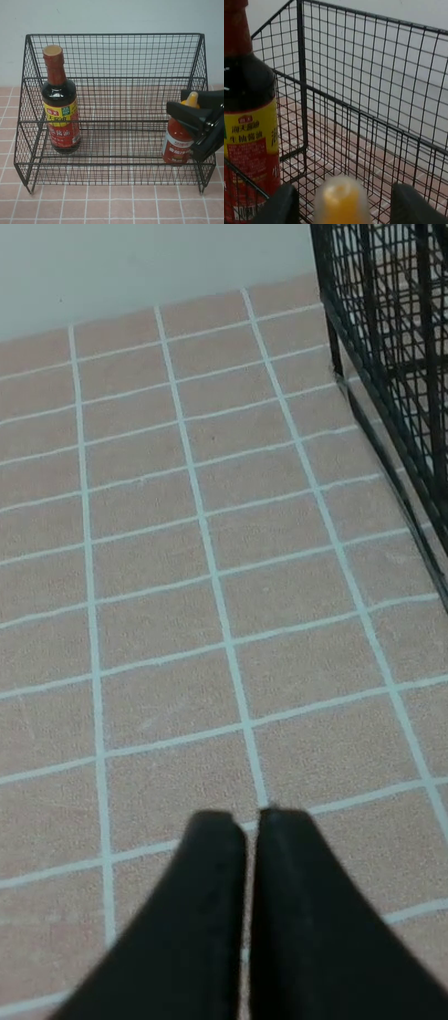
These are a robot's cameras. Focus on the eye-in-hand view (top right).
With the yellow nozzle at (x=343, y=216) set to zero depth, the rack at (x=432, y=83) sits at three hundred ninety-two millimetres.
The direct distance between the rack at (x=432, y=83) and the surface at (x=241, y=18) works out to two hundred eighty-eight millimetres.
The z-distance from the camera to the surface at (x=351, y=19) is five hundred sixty-three millimetres.
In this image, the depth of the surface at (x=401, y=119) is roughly five hundred fifty-four millimetres.
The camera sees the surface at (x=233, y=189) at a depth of three hundred eight millimetres.
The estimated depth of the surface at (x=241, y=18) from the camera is two hundred seventy-six millimetres.
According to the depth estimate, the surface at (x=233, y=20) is two hundred seventy-two millimetres from the camera.
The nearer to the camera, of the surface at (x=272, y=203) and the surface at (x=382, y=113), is the surface at (x=272, y=203).
